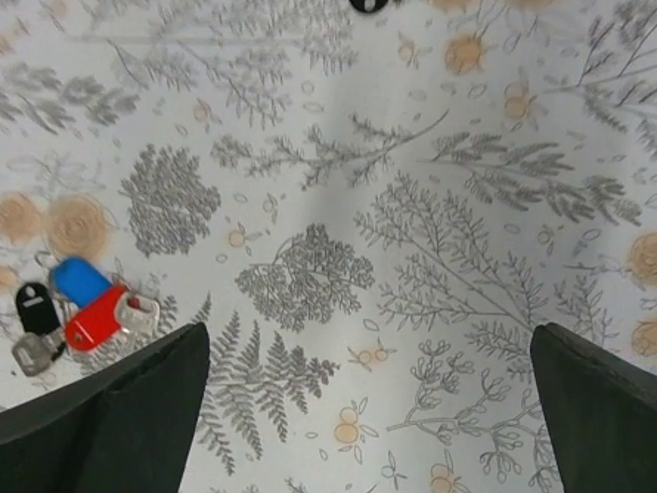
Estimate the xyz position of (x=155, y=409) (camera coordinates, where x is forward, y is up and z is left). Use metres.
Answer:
(0.115, -0.032, 0.034)

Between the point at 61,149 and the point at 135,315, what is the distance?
0.347ft

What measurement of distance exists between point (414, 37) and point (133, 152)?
16.9 centimetres

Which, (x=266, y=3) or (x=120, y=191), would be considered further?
(x=120, y=191)

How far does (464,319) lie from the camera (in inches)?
11.73

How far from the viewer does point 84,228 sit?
0.345m

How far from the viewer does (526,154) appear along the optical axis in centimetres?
29.0

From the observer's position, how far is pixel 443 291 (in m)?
0.300

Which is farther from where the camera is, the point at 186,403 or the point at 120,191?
the point at 120,191

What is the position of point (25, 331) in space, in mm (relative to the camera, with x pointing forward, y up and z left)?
(350, -50, 177)

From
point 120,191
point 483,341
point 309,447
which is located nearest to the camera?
point 483,341

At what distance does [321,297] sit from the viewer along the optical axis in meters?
0.315

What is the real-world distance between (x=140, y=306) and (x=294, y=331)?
0.091 metres

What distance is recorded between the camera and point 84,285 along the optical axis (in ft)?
1.118

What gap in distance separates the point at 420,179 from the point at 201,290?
0.446 ft

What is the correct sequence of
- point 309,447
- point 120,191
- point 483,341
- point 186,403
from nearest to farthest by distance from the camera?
point 186,403 → point 483,341 → point 309,447 → point 120,191

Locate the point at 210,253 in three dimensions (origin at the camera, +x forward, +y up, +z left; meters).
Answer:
(0.328, -0.004, 0.065)

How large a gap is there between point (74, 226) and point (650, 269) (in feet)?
1.039

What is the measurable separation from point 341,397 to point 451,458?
6.7 centimetres

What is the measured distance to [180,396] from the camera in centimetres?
12.9

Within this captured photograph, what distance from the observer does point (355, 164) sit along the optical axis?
12.18 inches

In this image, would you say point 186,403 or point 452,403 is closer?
point 186,403

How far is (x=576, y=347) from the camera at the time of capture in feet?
0.387
